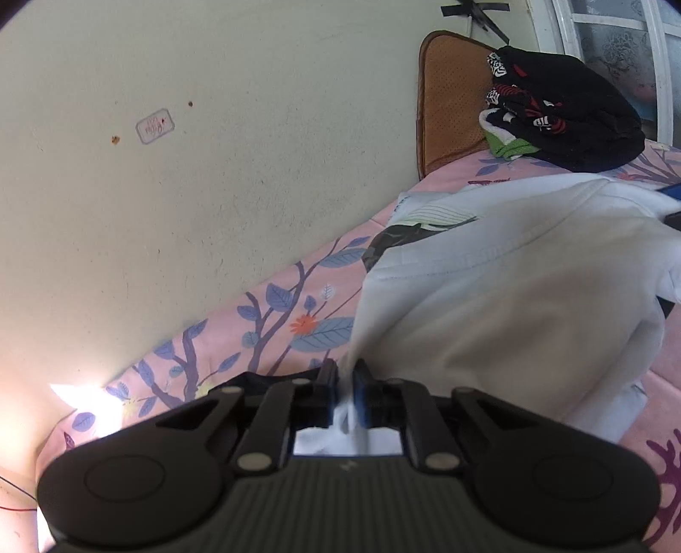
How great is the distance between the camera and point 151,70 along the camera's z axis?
0.207 meters

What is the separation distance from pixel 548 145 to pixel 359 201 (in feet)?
0.853

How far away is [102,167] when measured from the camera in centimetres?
21.8

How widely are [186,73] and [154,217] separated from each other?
0.142 meters

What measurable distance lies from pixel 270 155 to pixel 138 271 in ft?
0.586

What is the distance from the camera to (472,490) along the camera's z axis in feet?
0.158

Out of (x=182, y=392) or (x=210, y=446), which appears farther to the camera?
(x=182, y=392)

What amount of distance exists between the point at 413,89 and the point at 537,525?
438mm

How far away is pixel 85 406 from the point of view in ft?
0.895

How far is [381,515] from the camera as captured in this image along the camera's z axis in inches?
1.72

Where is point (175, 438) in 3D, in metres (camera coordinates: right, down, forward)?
(-0.041, 0.039, 0.062)

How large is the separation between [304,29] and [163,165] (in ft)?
0.659

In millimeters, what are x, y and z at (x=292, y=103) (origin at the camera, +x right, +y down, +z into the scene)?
(-51, -180, 293)

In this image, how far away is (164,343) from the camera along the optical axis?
0.315m

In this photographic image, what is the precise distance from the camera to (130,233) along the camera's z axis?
257 millimetres

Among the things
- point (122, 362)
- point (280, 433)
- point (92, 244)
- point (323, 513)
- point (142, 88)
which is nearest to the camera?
point (323, 513)

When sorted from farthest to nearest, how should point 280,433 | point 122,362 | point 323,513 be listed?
point 122,362
point 280,433
point 323,513

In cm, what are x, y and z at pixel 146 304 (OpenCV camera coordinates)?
(-20.4, 2.7, 29.0)

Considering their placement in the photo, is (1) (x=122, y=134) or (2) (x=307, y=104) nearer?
(1) (x=122, y=134)

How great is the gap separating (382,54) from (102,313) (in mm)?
430

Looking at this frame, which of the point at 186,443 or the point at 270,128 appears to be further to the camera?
the point at 270,128

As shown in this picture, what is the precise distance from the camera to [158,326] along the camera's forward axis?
305mm

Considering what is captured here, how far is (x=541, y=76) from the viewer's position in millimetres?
295
